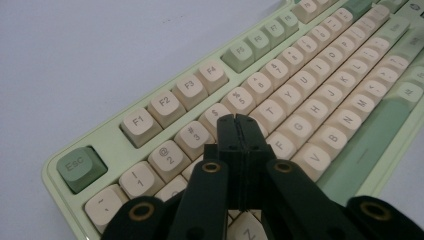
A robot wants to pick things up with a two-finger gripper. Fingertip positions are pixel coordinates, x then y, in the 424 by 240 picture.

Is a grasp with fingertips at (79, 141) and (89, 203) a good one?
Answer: No

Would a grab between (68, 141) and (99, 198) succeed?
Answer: No

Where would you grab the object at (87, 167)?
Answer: [[45, 194], [115, 145]]

